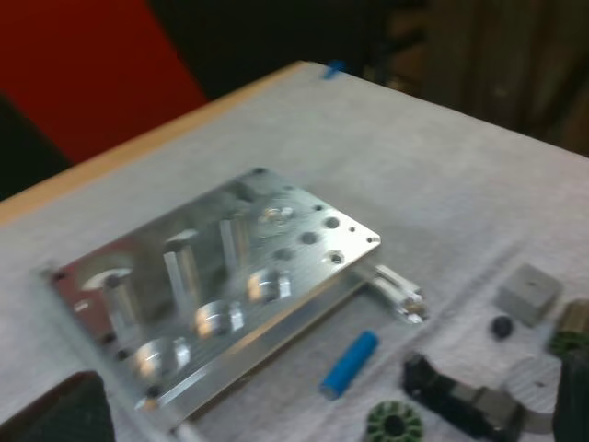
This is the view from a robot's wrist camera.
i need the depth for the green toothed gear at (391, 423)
That's 38.1 cm.
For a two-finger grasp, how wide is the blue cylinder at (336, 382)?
roughly 1.8 cm
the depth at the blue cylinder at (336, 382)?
I'd say 43.0 cm.
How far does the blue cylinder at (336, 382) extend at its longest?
It comes to about 6.6 cm.
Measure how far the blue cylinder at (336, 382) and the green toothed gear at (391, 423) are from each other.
About 6.2 cm apart.
